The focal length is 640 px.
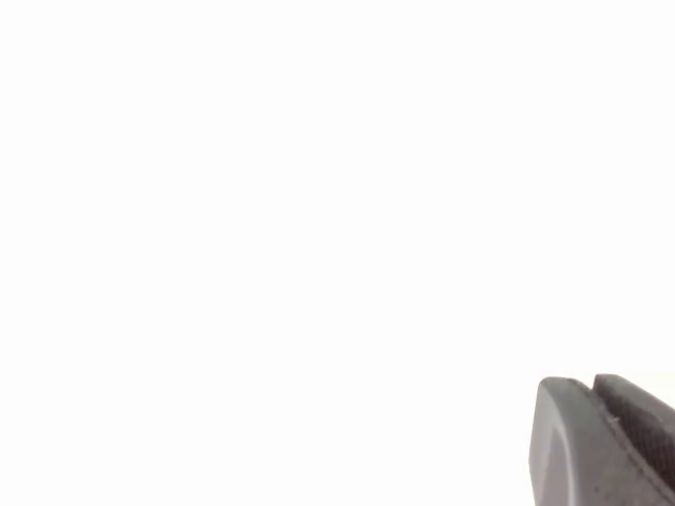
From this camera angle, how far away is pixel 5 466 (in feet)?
1.72

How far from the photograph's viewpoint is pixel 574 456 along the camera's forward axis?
8.9 cm

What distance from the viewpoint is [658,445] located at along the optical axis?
9.2 centimetres

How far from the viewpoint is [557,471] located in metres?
0.10

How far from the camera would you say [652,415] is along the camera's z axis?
97 millimetres

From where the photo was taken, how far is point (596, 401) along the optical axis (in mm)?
102

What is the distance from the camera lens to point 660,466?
0.298 feet

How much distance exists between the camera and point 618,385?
0.11 m

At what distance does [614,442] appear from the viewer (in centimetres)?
9.0
